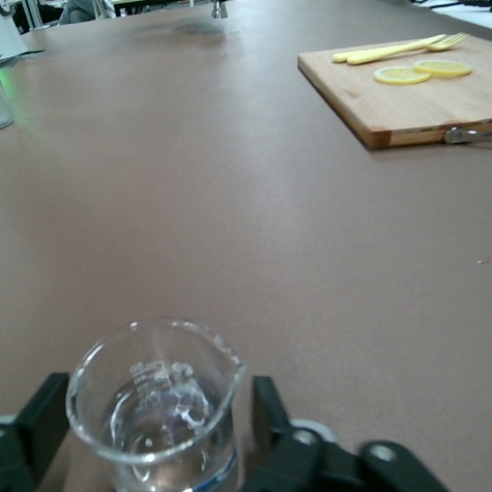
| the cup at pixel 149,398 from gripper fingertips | 1.1 centimetres |
